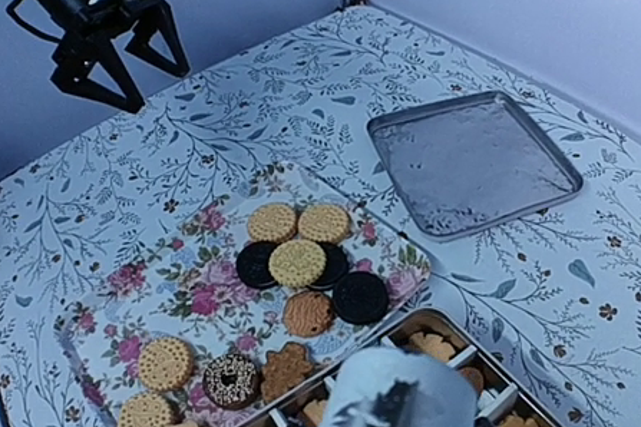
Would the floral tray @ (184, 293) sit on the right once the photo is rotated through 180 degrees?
Yes
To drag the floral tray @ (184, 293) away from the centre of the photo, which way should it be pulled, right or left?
Left
